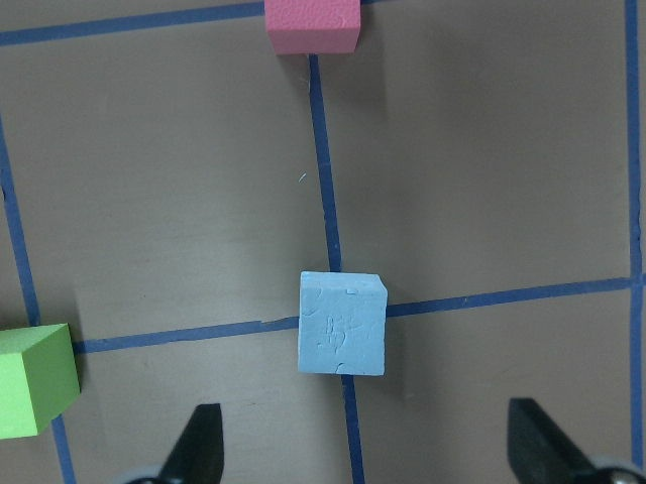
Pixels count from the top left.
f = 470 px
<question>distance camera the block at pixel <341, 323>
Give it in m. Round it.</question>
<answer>0.33 metres.</answer>
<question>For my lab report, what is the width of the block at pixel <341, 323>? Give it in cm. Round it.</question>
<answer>6 centimetres.</answer>
